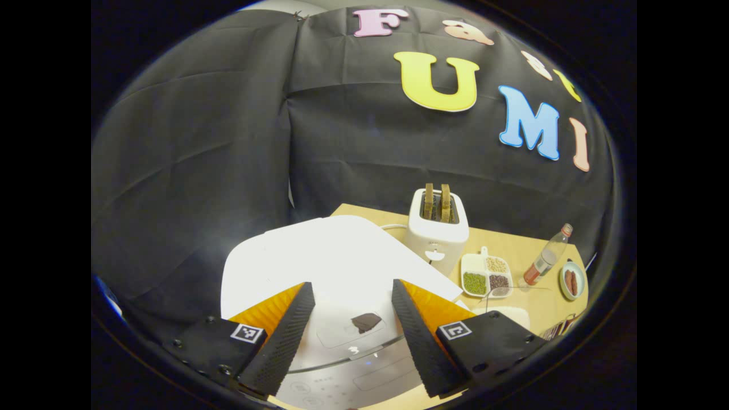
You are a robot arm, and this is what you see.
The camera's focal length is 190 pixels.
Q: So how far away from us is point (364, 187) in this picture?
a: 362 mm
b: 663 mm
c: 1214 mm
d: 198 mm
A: b
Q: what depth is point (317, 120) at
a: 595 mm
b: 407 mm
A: a
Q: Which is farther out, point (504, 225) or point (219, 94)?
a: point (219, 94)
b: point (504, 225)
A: b
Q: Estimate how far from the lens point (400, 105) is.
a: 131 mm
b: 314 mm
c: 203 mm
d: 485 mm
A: d
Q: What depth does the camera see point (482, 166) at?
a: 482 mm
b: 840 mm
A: a
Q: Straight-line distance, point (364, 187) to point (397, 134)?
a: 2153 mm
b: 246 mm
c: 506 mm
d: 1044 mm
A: b
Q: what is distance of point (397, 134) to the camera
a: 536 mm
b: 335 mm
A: a
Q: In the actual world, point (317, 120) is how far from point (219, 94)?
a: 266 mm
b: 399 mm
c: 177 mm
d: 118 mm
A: b
